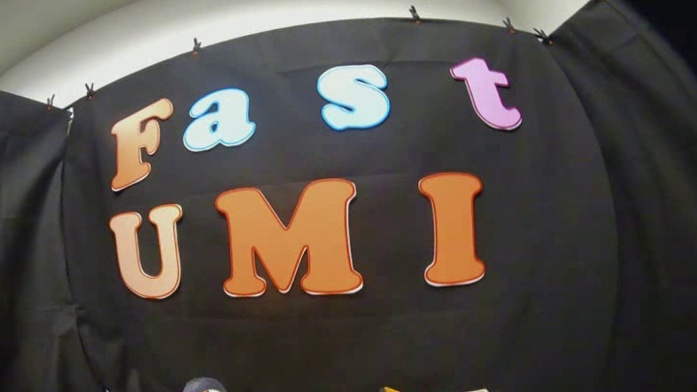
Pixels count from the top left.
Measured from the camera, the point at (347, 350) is 0.777 m away.
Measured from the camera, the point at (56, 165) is 1.021 m away.
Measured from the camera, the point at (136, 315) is 0.876 m away.
